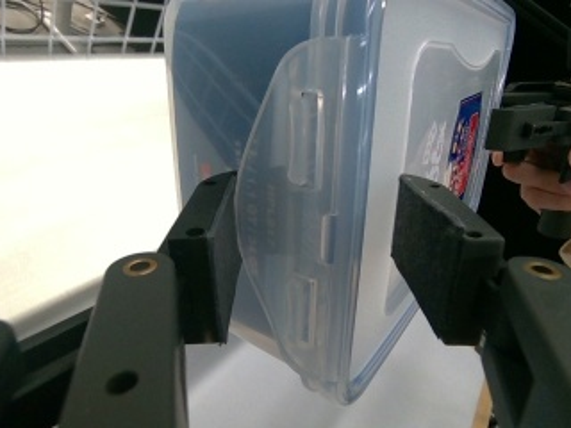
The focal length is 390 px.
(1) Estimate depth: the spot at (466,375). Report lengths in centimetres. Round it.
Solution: 52
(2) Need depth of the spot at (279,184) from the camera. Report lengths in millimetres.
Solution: 106
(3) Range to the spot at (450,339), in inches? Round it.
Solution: 3
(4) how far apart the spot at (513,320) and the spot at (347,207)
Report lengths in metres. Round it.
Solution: 0.05
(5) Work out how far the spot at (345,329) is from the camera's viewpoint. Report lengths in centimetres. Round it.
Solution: 11
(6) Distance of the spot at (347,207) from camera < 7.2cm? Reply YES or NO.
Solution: NO
